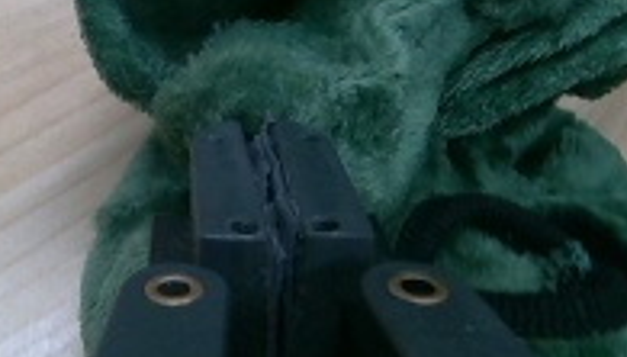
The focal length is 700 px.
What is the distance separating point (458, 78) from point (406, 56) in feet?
0.109

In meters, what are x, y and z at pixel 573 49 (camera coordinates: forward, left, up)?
(0.158, -0.054, 0.028)

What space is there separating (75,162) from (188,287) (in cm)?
12.6

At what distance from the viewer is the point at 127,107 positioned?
0.200 meters

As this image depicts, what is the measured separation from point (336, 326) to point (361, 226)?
1.2 cm

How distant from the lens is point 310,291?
0.081 m

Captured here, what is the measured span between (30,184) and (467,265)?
0.111 metres

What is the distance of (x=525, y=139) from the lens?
0.178 meters

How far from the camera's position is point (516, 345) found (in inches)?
2.67

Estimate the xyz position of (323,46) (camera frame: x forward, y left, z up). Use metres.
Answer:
(0.127, -0.001, 0.024)

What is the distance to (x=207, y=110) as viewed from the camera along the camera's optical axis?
0.114 metres

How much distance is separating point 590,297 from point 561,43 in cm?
5.2

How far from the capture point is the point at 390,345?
0.068 meters

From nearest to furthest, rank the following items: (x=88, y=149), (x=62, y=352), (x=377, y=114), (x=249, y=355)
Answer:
(x=249, y=355) < (x=377, y=114) < (x=62, y=352) < (x=88, y=149)

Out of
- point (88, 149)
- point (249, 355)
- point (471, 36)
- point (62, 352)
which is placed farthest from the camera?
point (88, 149)

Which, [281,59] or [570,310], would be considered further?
[570,310]

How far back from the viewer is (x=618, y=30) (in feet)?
0.523

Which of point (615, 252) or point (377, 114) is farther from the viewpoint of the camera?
point (615, 252)

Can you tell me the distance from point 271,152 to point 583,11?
0.278ft

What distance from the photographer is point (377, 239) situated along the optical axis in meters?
0.088

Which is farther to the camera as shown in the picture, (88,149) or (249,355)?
(88,149)

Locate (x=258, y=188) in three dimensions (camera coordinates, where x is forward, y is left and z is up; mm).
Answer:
(90, 7, -1)

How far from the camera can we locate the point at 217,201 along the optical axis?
0.085 metres
